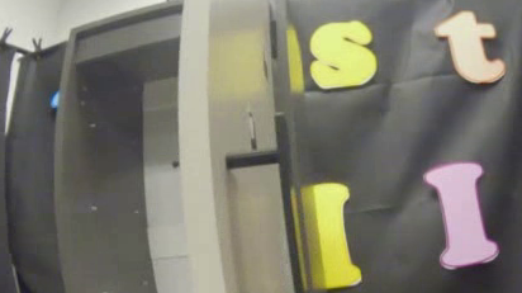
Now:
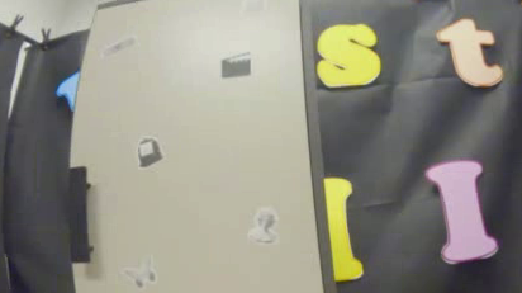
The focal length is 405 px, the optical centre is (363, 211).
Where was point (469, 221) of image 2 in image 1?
[469, 225]
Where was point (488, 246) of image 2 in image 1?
[488, 251]
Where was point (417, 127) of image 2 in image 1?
[415, 128]
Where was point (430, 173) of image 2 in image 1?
[428, 176]
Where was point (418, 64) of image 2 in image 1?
[416, 61]
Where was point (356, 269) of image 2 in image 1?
[354, 275]
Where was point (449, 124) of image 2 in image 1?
[448, 124]
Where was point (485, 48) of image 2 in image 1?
[486, 42]
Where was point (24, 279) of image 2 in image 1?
[32, 290]
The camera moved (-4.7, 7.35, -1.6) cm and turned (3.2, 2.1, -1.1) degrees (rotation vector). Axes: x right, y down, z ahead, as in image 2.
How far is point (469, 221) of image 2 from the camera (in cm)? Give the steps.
Same point in image 1: (469, 225)
Lens distortion: small
Without the rotation = (469, 225) rotated by (-3.2, -2.1, 1.1) degrees = (453, 249)
Disparity in y = 249 − 221 = 28 px
Pixels from centre = 249 − 211 = 38 px
Depth = (focal length × move down − pixels from centre × move ahead) ÷ disparity = (405 × 7.35 − 38 × (-1.6)) ÷ 28 = (2976.75 − (-60.8)) ÷ 28 = 3037.55 ÷ 28 = 108.5 cm
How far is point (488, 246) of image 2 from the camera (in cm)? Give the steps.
Same point in image 1: (488, 251)
Lens distortion: too large to triangulate
Estimated depth ≈ 106.5 cm
